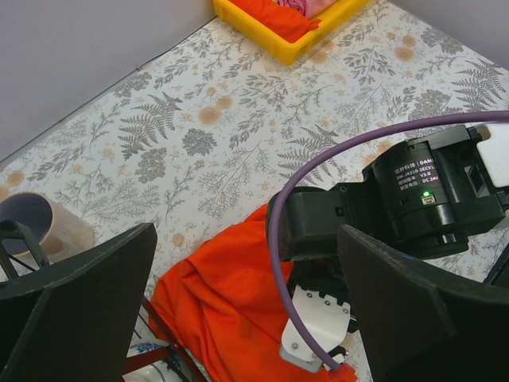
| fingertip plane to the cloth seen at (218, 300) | 7cm. |
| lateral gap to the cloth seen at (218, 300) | Left 4cm. |
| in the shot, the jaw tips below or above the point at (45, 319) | Above. |
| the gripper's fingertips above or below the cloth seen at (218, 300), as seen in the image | Above. |
